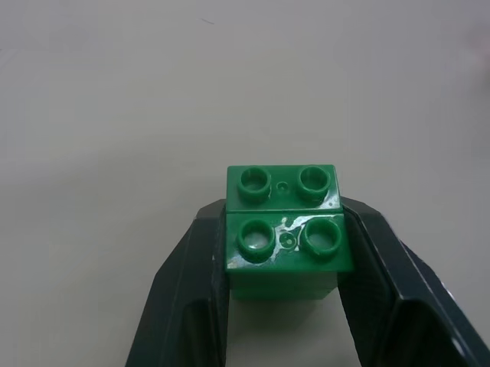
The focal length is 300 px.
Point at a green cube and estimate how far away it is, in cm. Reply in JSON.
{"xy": [288, 252], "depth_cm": 7.6}
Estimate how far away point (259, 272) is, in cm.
7.4
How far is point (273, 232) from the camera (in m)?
0.08
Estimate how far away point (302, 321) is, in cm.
9.1
